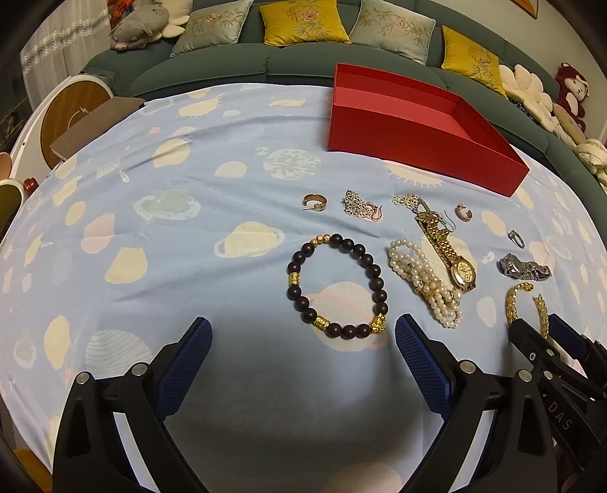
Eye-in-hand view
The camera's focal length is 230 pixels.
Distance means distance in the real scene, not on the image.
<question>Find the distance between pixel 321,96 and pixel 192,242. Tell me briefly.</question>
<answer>Looks like 11.8in.</answer>
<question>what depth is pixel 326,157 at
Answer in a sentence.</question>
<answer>That's 8.1in.</answer>
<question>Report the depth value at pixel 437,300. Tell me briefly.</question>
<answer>Depth: 4.9in.</answer>
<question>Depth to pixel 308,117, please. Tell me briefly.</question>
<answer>Maybe 9.9in.</answer>
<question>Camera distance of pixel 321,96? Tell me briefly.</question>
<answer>Approximately 11.9in.</answer>
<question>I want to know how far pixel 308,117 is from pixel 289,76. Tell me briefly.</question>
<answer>Roughly 25.5in.</answer>
